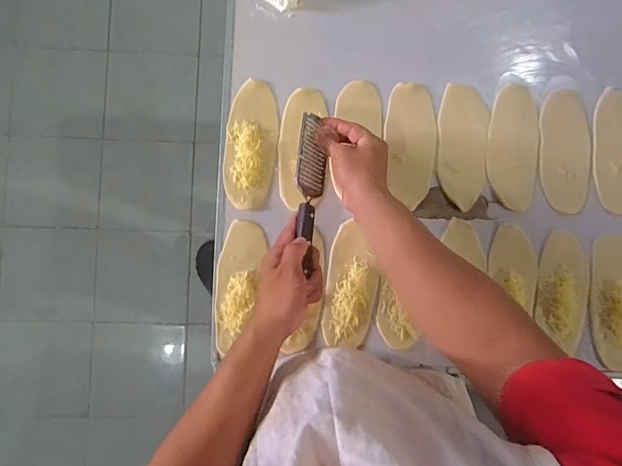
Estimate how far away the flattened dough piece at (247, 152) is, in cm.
59.3
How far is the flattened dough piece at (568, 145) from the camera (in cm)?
60.8
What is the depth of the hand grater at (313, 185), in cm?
52.7
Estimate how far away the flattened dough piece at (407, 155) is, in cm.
60.2
